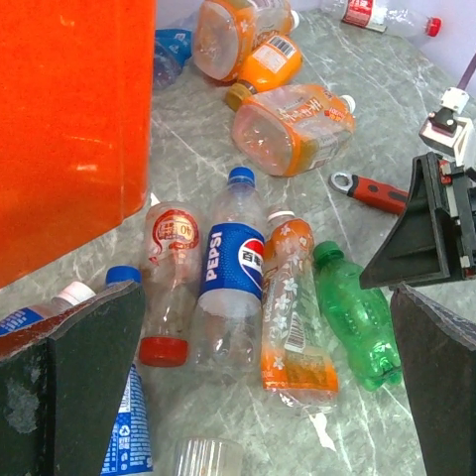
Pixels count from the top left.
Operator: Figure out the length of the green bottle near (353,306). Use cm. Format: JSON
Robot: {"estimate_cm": 16.1}
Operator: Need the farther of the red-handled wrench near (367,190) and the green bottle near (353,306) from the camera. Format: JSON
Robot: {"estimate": "red-handled wrench"}
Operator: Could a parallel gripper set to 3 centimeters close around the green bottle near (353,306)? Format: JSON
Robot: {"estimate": false}
